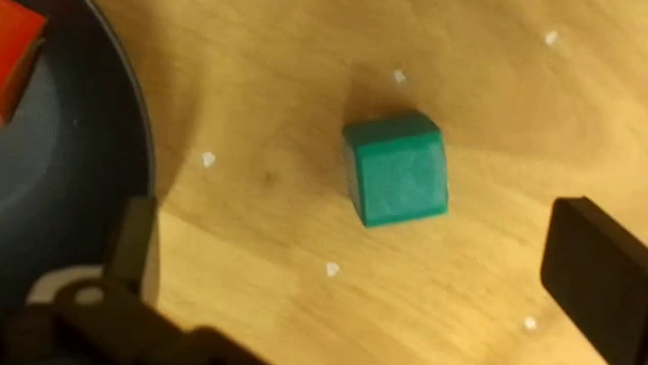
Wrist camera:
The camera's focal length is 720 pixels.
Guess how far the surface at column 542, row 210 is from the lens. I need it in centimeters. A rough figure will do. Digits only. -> 32
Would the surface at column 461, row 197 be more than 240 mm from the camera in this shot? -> Yes
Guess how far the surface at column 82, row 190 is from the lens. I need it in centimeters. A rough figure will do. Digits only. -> 26
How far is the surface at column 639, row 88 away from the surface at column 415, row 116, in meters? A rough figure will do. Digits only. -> 0.09
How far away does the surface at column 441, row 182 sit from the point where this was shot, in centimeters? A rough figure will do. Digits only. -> 28
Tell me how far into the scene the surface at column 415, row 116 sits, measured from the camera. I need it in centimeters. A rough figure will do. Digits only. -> 29
